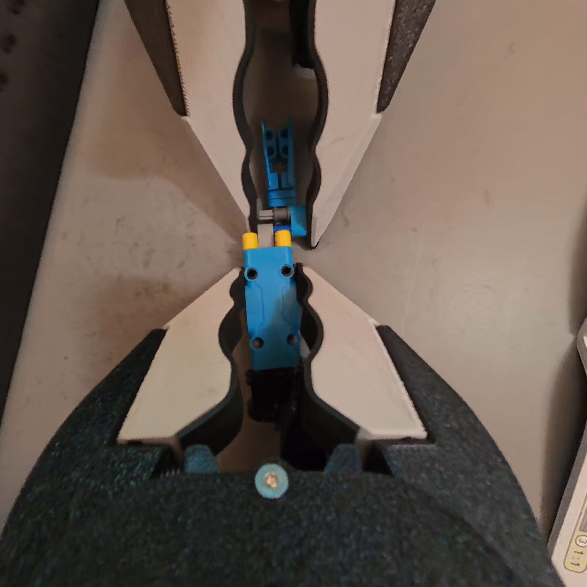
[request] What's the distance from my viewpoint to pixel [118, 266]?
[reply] 16.0 cm.
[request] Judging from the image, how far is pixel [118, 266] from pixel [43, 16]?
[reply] 14.0 cm.
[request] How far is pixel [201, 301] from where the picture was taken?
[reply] 10.4 cm.
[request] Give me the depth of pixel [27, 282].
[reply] 15.7 cm.
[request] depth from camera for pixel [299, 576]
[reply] 4.0 cm.
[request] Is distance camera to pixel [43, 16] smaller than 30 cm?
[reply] Yes.
